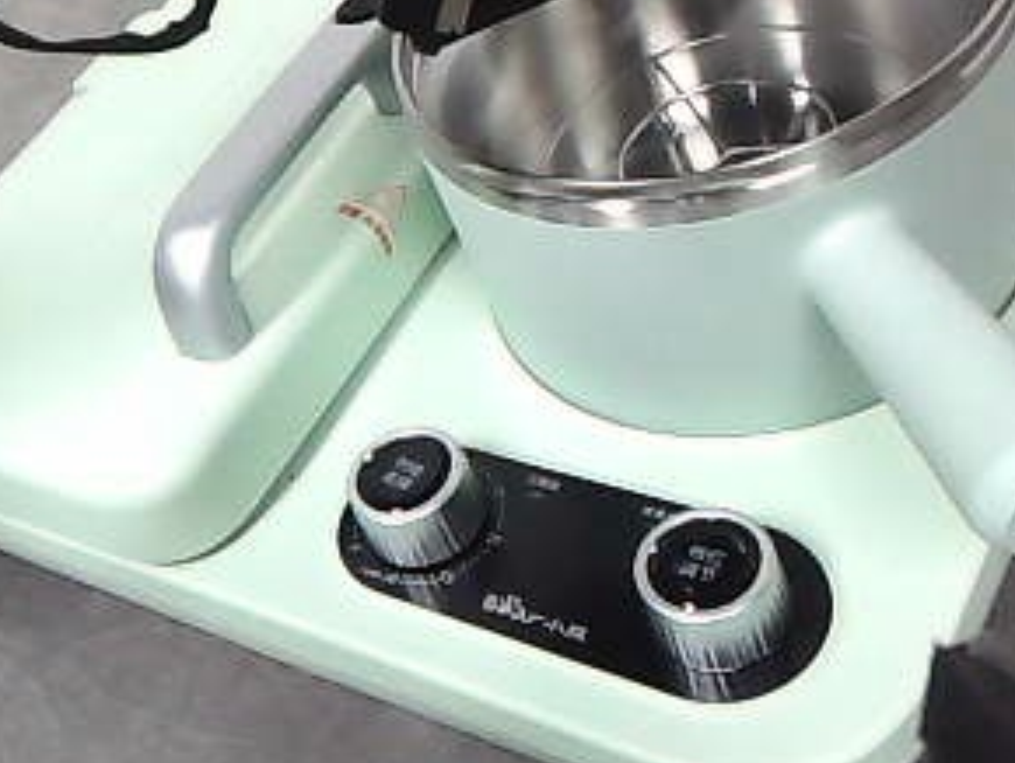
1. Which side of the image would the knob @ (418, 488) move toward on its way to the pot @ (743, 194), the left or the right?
Right
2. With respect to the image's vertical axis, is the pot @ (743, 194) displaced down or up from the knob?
Up
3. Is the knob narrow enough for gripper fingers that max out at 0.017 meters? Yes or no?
No
